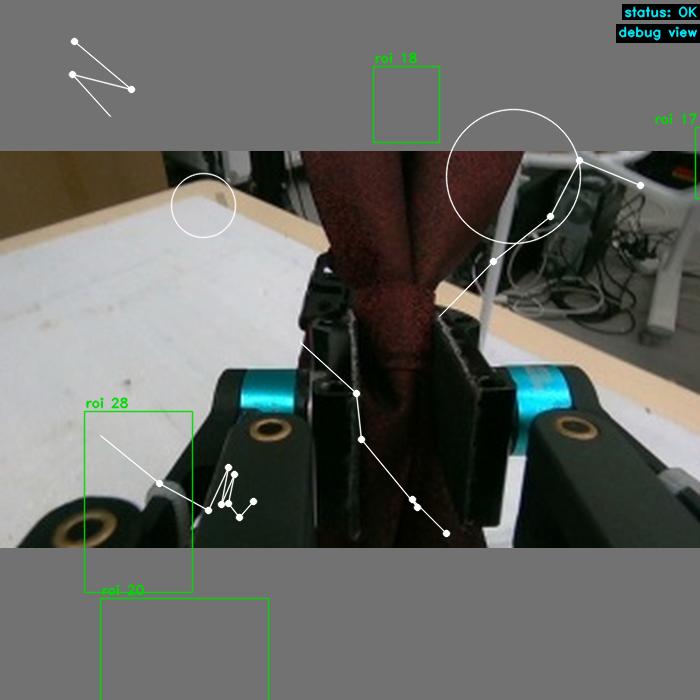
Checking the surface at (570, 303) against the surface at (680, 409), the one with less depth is the surface at (680, 409).
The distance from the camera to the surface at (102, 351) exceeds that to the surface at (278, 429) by 13.2 inches.
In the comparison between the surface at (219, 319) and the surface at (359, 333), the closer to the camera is the surface at (359, 333).
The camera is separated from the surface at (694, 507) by 2.6 inches.
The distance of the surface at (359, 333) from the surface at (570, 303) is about 66.2 inches.
